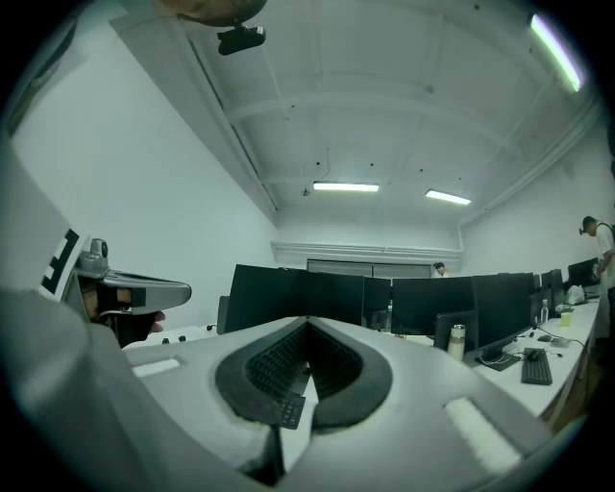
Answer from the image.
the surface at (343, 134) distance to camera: 6.7 ft.
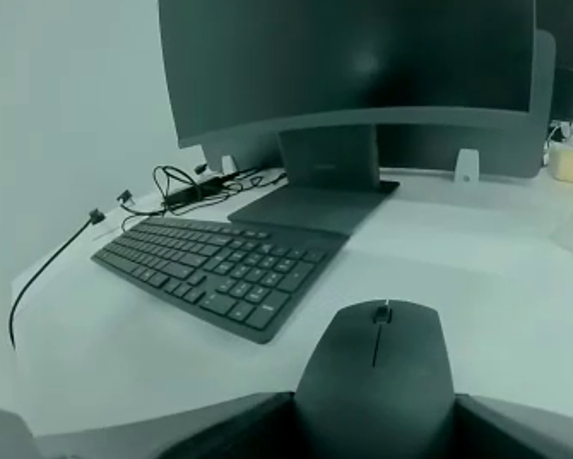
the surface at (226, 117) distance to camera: 1.3 ft.
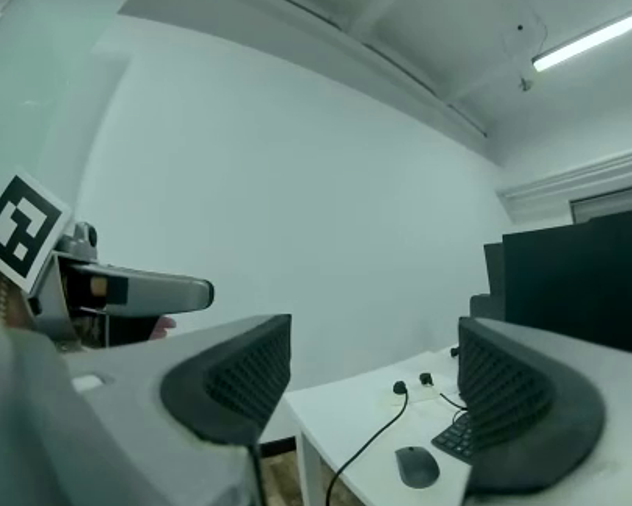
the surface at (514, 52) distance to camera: 4.5 ft.
